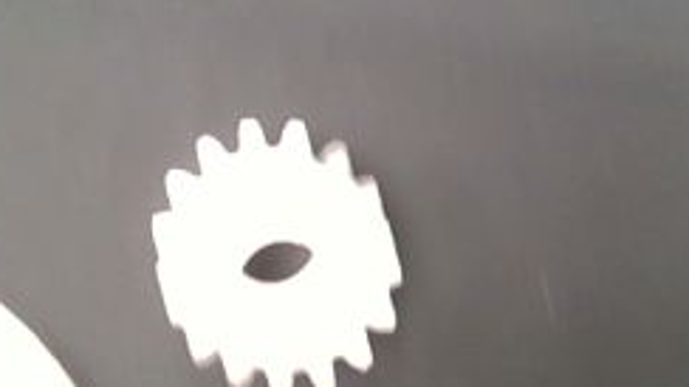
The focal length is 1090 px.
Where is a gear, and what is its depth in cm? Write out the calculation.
Location: (258, 199)
Edge pixels: (241, 123), (305, 378)
Size in the image = √((305 - 241)² + (378 - 123)²) = 263 px
Real size ≈ 5.3 cm
Distance = focal length · real size / size in the image = 1090 · 5.3 / 263 = 22.0 cm
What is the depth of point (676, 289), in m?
0.228
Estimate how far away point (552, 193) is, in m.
0.224
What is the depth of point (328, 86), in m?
0.220
